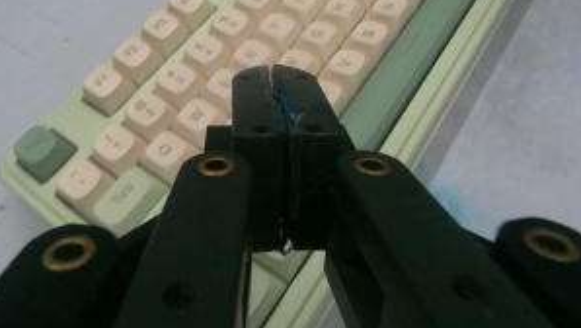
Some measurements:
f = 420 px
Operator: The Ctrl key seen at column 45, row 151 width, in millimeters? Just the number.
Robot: 20
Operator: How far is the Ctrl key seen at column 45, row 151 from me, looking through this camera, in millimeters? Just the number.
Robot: 168
